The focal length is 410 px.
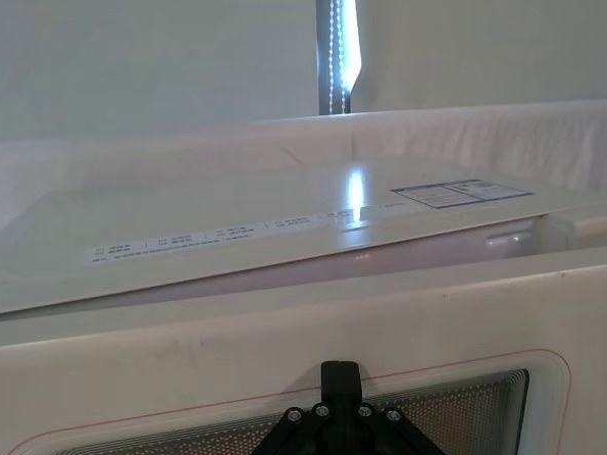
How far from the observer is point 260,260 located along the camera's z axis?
20.6 cm

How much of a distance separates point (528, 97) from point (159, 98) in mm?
775

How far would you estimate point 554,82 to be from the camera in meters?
0.900

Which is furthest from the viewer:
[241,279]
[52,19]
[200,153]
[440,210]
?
[52,19]

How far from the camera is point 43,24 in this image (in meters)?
0.574

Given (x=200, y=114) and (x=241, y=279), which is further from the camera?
(x=200, y=114)

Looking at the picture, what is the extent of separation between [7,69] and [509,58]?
905mm

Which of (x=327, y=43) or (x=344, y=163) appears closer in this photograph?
(x=344, y=163)

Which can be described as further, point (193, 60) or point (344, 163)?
point (193, 60)

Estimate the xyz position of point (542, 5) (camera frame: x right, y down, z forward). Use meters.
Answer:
(0.505, -0.471, 0.834)

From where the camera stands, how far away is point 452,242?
238 mm

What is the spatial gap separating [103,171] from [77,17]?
305 mm

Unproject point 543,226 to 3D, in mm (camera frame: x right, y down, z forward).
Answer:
(156, 0, 256)

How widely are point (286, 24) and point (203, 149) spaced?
351mm

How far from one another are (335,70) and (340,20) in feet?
0.275

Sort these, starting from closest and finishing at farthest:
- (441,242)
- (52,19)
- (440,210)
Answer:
(441,242)
(440,210)
(52,19)

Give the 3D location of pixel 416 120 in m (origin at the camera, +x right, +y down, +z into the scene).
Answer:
(0.163, -0.154, 0.577)

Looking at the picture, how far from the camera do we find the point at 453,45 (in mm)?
798

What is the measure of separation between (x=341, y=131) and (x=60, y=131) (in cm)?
42.0

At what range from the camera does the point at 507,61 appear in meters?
0.847

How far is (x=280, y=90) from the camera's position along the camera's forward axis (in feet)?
2.356

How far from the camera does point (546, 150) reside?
2.291 feet

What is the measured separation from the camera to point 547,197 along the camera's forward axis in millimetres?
298
